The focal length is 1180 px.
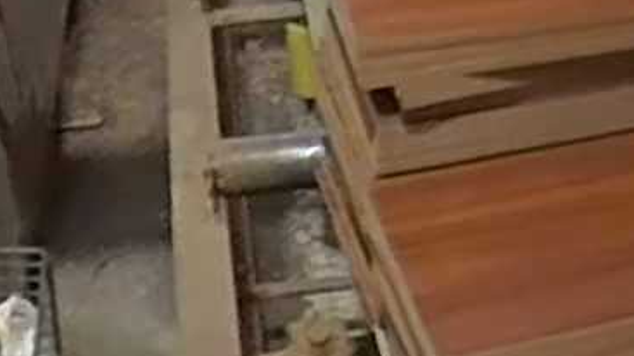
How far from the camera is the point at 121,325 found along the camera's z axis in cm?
199.6

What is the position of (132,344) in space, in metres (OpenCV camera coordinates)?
(-0.303, 0.275, 1.956)

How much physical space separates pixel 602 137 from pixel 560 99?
44mm

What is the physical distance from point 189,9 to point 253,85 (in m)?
1.17

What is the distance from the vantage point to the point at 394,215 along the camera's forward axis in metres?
0.82

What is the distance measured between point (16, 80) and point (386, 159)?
133.8 cm

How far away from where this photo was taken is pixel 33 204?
2.01m

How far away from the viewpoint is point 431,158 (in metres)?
0.87

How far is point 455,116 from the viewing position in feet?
2.85

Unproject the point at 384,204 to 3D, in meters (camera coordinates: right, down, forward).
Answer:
(0.048, 0.019, 0.835)

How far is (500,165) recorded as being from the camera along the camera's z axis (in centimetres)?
86.1

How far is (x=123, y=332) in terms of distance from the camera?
198.0 centimetres

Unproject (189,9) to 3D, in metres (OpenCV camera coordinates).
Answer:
(-0.157, -0.208, 1.473)

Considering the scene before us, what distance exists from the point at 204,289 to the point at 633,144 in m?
0.41

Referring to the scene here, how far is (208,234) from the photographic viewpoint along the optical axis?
1.12 metres

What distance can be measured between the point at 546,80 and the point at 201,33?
649 millimetres

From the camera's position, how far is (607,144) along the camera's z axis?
0.87 m

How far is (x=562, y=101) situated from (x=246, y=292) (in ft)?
3.25
